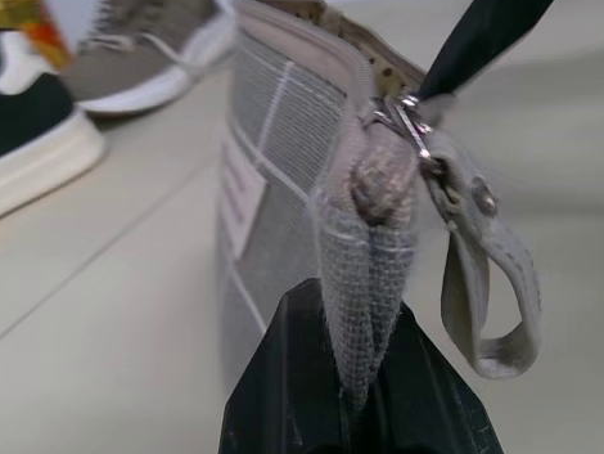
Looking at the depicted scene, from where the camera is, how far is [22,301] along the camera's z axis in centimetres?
26.1

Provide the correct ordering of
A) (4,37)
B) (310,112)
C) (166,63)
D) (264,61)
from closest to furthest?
(310,112), (264,61), (4,37), (166,63)

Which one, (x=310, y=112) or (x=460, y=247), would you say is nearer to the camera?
(x=460, y=247)

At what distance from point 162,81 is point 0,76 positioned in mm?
153

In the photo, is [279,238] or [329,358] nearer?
[329,358]

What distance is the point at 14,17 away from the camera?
493mm

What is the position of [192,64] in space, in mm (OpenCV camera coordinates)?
(-109, -159, 504)

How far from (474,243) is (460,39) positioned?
0.037 meters

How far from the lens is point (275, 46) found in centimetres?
14.2

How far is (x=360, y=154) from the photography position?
66mm

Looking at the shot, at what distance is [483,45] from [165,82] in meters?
0.433

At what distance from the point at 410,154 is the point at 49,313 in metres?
0.235

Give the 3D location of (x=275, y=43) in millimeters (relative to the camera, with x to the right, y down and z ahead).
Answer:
(-7, -51, 142)

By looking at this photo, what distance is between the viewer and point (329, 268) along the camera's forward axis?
6.2cm

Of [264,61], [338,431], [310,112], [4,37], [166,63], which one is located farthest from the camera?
[166,63]

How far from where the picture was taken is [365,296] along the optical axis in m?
0.061

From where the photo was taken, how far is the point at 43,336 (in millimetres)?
233

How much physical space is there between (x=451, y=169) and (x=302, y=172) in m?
0.063

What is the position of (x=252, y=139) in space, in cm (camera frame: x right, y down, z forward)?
(-1.5, -2.7, 15.7)

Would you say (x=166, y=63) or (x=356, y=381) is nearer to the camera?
(x=356, y=381)

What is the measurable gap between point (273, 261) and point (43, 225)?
260mm

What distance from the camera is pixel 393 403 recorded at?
58 mm

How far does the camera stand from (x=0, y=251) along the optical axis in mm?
316
